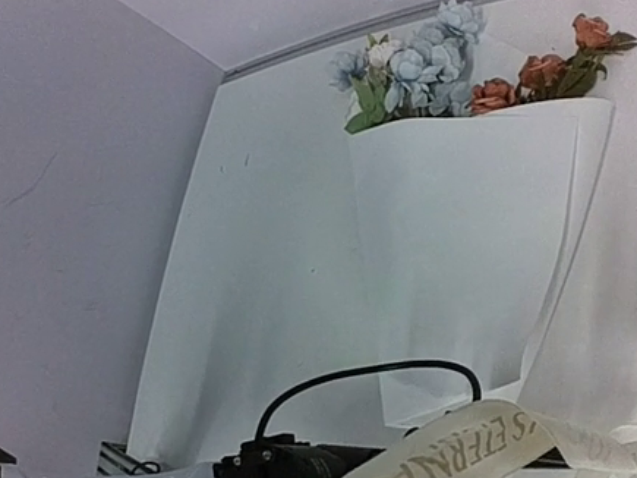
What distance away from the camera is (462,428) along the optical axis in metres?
0.122

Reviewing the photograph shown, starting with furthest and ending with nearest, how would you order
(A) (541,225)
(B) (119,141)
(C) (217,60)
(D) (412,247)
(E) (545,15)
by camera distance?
(C) (217,60) > (B) (119,141) > (E) (545,15) > (D) (412,247) > (A) (541,225)

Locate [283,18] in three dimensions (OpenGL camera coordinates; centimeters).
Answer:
(-5.9, 37.1, -79.6)

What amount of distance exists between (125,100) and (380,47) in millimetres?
484

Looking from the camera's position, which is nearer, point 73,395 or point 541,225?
point 541,225

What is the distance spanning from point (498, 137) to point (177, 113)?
0.656m

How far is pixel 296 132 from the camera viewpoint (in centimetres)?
74.8

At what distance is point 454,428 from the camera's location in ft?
0.400

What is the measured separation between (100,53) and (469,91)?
0.623 meters

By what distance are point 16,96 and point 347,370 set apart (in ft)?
2.105

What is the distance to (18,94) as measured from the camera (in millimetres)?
678

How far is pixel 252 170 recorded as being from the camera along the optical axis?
0.786 meters

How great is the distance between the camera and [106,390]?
0.778m

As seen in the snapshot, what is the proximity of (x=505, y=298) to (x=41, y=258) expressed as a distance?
0.663 meters

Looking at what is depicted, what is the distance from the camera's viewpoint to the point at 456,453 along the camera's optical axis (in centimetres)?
11.8

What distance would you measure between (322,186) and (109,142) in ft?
1.306

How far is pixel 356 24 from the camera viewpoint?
0.756m

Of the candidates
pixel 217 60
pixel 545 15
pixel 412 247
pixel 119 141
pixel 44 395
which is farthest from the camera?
pixel 217 60

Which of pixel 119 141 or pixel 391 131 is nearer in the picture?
pixel 391 131

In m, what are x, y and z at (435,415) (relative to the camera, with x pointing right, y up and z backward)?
(0.109, -0.162, -0.439)

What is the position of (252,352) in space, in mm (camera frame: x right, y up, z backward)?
(-87, -149, -652)

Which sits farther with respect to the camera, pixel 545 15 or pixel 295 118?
pixel 295 118

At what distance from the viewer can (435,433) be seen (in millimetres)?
122
